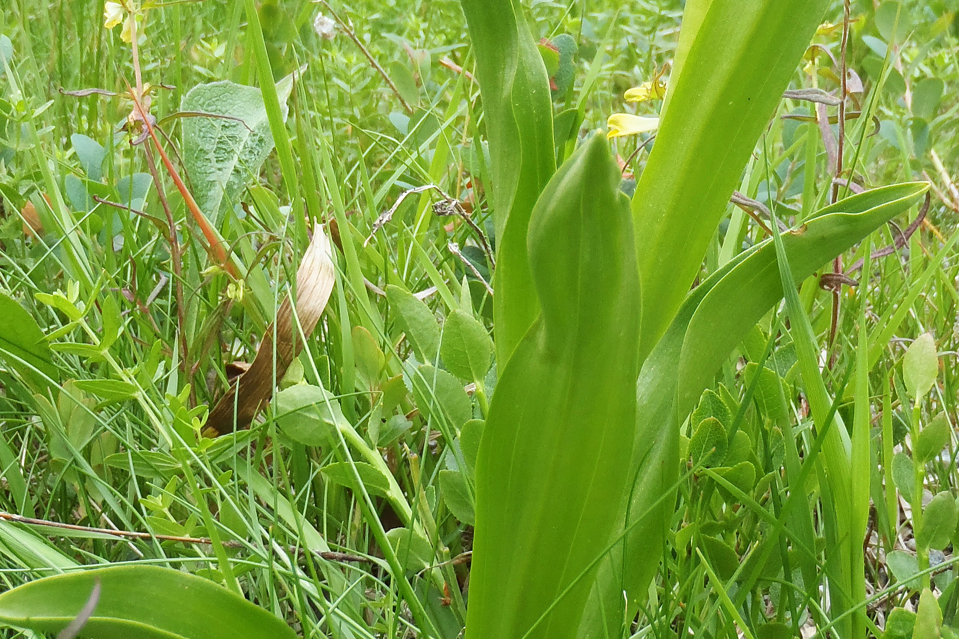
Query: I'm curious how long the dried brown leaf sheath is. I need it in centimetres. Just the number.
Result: 5.4
